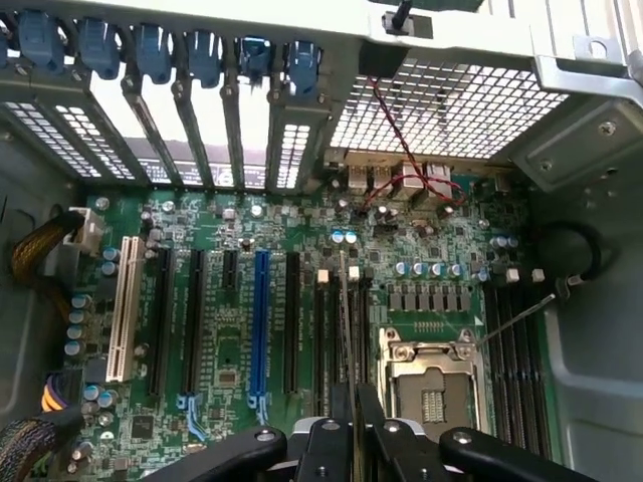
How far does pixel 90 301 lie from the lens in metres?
0.242

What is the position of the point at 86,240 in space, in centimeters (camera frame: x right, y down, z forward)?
(-13.8, -0.3, 23.2)

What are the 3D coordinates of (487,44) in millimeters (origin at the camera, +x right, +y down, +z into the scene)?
(63, -75, 147)

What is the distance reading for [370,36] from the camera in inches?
5.51

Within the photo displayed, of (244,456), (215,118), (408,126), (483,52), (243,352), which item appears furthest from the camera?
(243,352)

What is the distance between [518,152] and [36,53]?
259 millimetres

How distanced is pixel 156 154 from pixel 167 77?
6.7cm

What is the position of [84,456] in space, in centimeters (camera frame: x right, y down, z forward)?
(-13.3, 11.9, 22.0)

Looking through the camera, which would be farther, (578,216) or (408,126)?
(578,216)

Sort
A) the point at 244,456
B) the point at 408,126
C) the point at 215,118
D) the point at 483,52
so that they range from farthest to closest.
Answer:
the point at 408,126
the point at 215,118
the point at 483,52
the point at 244,456

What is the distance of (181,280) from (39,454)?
0.384 feet

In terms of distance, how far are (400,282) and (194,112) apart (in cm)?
17.3

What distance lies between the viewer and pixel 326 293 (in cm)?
26.5

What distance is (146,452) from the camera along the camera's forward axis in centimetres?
23.0

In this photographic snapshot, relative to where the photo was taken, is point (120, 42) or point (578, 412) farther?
point (578, 412)

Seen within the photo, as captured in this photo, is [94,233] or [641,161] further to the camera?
[94,233]

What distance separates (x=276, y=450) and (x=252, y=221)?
197 millimetres

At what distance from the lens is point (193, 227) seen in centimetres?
26.5

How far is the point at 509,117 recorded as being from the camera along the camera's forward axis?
8.63 inches

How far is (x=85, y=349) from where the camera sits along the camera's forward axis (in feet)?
0.774

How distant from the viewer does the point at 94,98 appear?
0.555ft

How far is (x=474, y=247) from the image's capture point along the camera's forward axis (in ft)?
0.964

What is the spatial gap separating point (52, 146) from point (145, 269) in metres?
0.087
